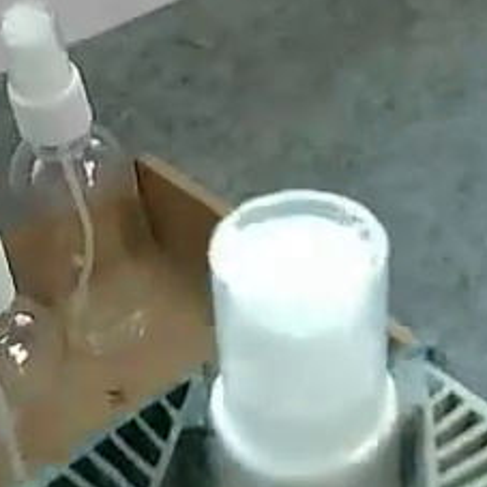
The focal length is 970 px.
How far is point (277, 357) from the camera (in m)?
0.110
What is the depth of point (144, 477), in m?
0.113
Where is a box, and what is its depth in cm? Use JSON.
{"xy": [138, 374], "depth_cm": 36.0}
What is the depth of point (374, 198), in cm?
41.3
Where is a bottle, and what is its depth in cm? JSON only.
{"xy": [76, 194], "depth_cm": 31.5}
